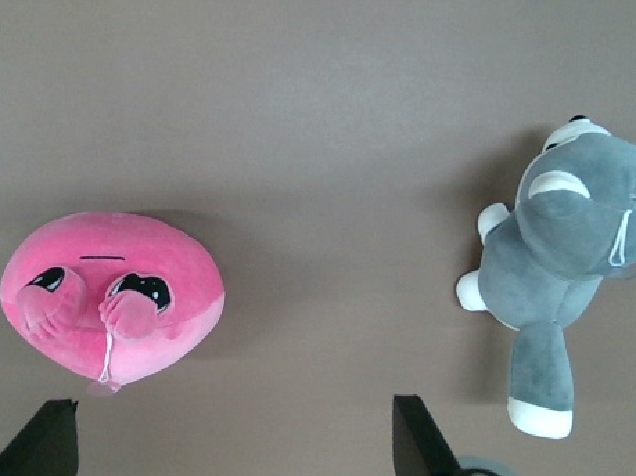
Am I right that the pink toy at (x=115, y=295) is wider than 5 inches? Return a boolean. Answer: true
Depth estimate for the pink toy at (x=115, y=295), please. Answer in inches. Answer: The estimated depth of the pink toy at (x=115, y=295) from the camera is 14.5 inches.
